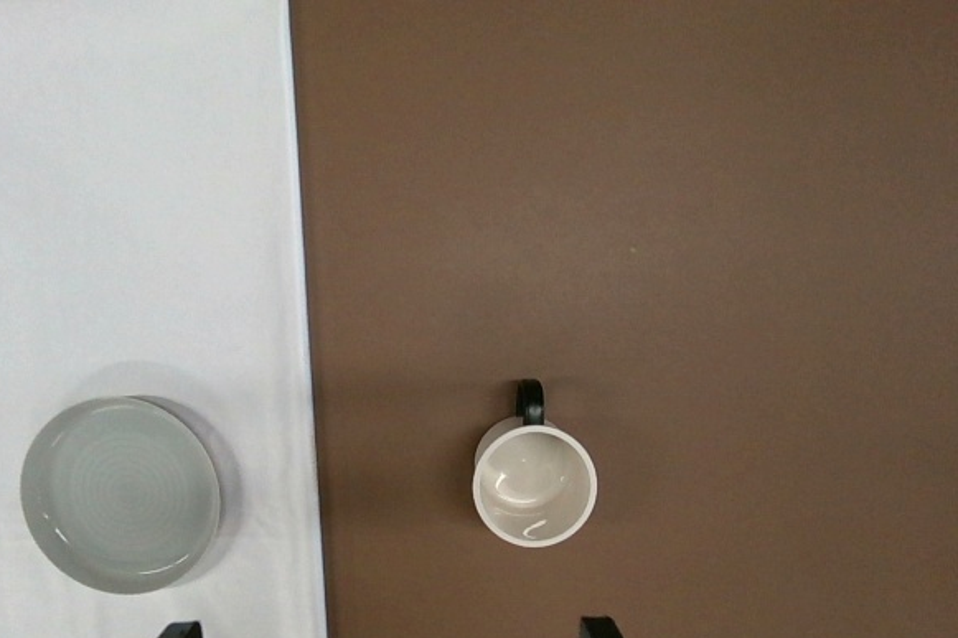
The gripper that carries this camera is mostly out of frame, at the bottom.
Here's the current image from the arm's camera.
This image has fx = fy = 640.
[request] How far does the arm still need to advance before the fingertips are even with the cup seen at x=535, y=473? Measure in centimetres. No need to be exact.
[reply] 40 centimetres
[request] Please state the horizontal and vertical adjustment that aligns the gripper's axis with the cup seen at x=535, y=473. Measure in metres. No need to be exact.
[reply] right: 0.10 metres, down: 0.05 metres
